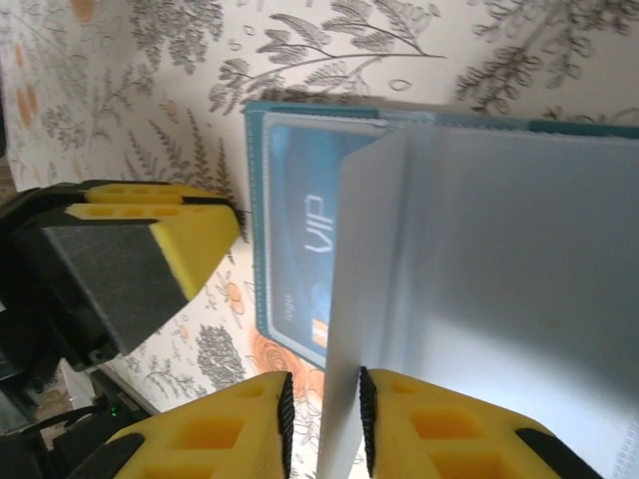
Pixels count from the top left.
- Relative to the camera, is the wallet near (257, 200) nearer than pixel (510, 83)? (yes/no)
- no
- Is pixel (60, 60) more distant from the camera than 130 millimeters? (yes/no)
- yes
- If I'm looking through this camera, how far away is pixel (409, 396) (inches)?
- about 2.9 inches
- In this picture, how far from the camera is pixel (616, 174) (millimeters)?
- about 83 millimeters
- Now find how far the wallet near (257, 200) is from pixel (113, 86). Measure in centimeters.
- about 15.2 centimeters
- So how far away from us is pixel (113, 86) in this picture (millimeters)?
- about 238 millimeters
